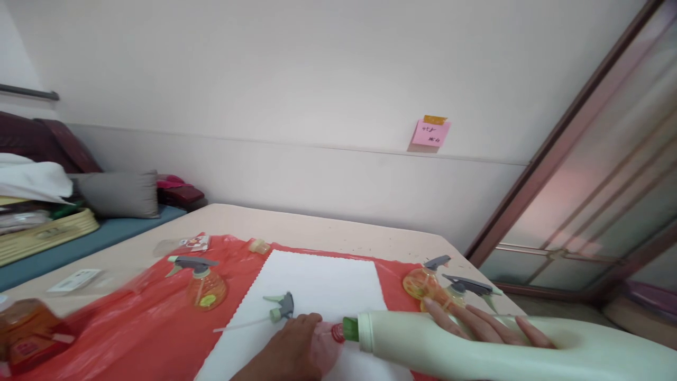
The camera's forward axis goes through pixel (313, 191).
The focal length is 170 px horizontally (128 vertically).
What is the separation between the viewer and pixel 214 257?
1.858ft

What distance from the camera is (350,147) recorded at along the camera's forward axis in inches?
32.87

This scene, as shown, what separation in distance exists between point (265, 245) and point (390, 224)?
2.135ft

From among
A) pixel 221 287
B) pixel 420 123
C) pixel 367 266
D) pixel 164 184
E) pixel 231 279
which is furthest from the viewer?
pixel 164 184

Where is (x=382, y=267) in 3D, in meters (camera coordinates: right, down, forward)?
(0.241, 0.356, 0.588)

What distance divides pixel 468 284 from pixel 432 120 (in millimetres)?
781

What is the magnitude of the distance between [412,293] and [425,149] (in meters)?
0.744

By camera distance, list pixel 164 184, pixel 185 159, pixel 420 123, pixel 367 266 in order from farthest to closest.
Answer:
pixel 185 159
pixel 164 184
pixel 420 123
pixel 367 266

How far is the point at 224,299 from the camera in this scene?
0.421 metres

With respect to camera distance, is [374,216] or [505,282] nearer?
[374,216]

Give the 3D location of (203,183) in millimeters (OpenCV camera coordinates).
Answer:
(-674, -63, 1020)

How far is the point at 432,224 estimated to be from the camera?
2.848ft

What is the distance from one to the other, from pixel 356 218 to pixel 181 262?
0.759 meters

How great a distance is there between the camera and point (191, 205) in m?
0.925

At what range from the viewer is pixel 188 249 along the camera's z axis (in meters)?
0.577

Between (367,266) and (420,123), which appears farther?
(420,123)

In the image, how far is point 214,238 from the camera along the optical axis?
2.131 feet

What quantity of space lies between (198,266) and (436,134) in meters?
1.024

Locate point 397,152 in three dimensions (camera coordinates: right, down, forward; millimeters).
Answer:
(395, -243, 794)

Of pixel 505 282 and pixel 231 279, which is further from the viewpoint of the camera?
pixel 505 282

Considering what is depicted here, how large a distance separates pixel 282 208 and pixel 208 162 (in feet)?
1.815

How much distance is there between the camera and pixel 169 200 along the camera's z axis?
88.7 cm

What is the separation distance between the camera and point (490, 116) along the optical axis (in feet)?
2.345
